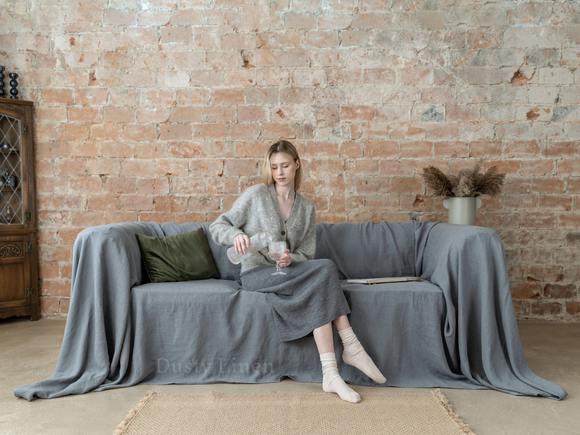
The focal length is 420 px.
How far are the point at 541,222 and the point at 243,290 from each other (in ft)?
8.48

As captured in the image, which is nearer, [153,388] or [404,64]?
[153,388]

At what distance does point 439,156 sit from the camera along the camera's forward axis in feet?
11.1

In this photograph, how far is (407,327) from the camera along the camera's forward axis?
218 centimetres

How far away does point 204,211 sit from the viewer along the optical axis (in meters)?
3.44

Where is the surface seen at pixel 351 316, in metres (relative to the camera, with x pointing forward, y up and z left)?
(2.19, -0.52, -0.32)

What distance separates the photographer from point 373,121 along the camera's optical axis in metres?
3.37

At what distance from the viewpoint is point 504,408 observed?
72.3 inches

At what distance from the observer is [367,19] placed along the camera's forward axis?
10.9ft

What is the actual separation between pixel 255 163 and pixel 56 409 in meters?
2.17

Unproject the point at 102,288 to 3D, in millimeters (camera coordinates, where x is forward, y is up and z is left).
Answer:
(2104, -358, 951)

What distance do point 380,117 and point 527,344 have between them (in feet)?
6.43

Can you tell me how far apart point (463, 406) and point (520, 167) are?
2239 millimetres

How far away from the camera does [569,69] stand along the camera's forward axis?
10.9 ft

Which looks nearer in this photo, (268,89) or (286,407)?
(286,407)

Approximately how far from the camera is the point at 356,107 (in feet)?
11.0

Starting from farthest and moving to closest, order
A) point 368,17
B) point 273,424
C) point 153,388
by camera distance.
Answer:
point 368,17 > point 153,388 > point 273,424

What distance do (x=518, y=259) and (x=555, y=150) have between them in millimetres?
927

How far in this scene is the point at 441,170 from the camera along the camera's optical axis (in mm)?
3357

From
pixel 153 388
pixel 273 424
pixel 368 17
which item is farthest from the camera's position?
pixel 368 17

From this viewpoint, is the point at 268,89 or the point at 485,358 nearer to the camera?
the point at 485,358

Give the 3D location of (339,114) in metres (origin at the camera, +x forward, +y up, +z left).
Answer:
(3.36, 0.84, -0.40)

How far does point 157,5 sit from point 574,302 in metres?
4.17
